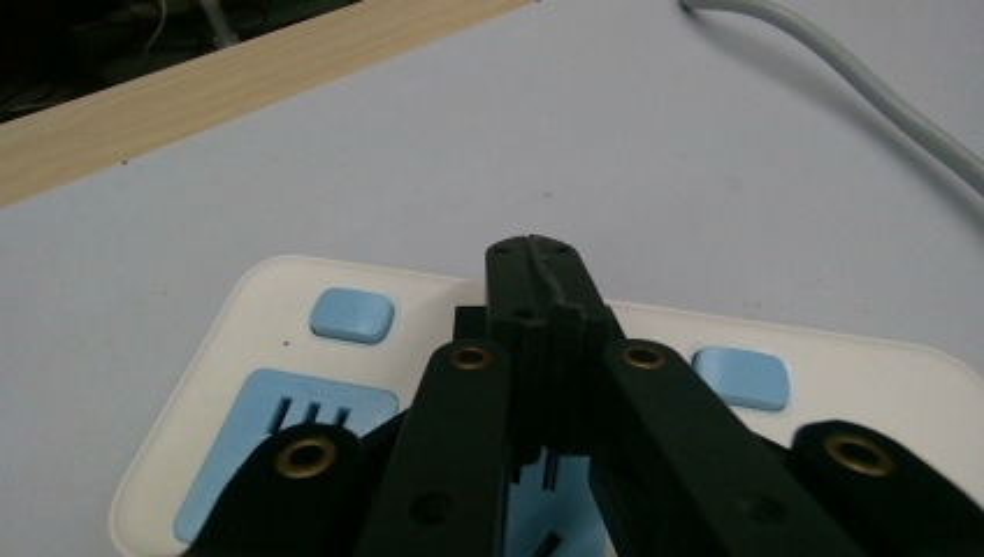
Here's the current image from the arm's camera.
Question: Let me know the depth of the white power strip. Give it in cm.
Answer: ~10.1cm

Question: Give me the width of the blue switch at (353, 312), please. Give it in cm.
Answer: ~1.2cm

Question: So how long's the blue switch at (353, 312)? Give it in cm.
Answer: ~1.8cm

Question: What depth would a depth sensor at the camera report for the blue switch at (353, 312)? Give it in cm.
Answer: ~11.4cm

